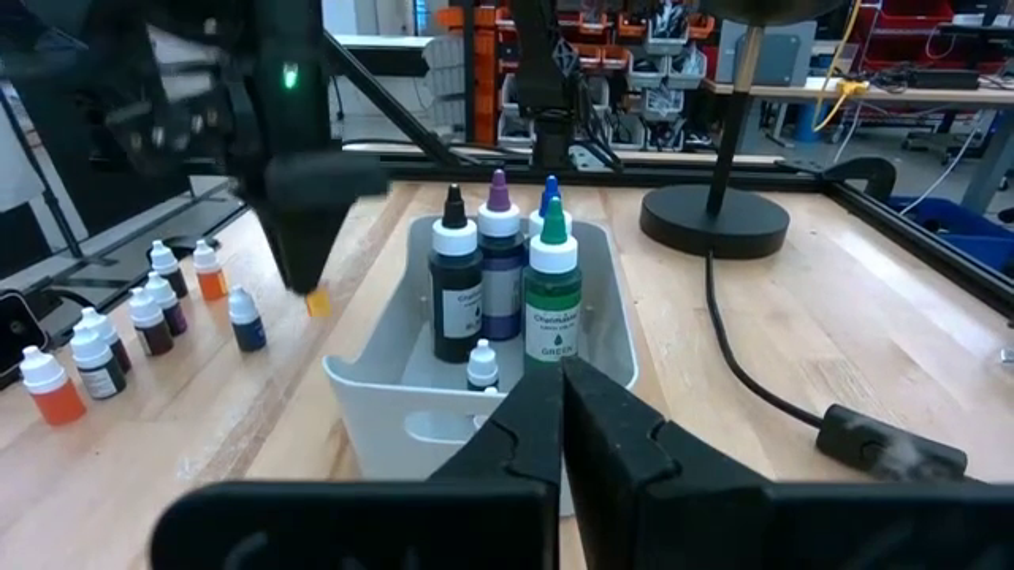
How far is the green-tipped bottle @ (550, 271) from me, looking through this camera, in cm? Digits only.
29.1

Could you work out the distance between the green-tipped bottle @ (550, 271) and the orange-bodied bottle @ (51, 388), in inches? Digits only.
11.4

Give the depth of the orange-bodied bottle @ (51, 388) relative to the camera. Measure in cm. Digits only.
29.0

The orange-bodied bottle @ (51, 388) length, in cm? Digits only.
4.9

